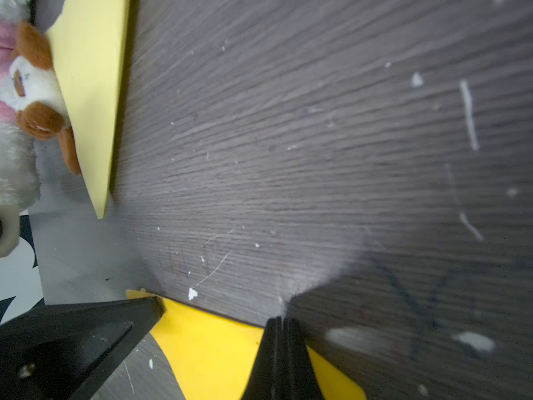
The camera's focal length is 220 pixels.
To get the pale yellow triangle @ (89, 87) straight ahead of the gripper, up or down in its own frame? Up.
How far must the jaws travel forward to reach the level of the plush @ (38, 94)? 13.8 cm.
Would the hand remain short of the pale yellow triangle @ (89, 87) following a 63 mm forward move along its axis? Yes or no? Yes.
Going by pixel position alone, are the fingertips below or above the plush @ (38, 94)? Below.
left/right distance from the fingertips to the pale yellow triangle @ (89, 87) 15.0 cm left.
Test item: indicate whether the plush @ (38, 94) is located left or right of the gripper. Left.
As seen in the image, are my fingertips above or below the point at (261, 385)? Above.
